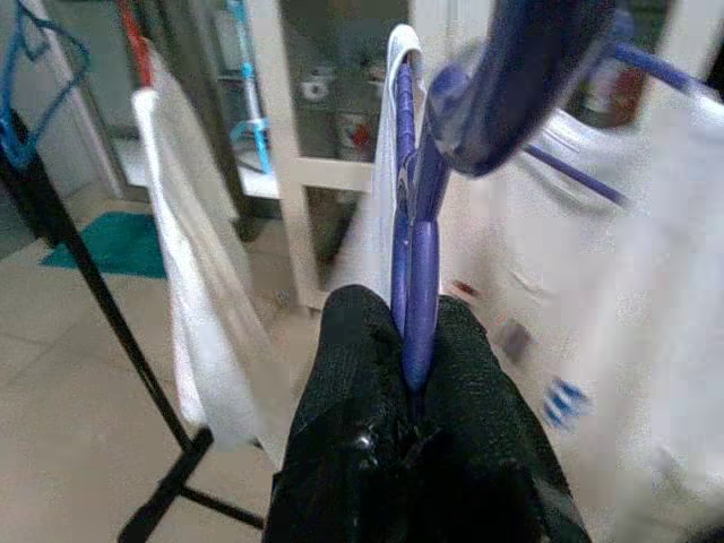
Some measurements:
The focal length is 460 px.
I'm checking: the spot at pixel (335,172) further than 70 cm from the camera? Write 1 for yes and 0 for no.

1

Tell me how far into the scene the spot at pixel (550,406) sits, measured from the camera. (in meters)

It's 0.360 m away.

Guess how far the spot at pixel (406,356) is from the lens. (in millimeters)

Its depth is about 71 mm.

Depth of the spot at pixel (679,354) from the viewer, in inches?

Its depth is about 10.7 in.

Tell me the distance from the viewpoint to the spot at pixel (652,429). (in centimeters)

The depth is 30.2 cm.

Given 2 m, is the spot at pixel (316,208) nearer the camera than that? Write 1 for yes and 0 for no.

1

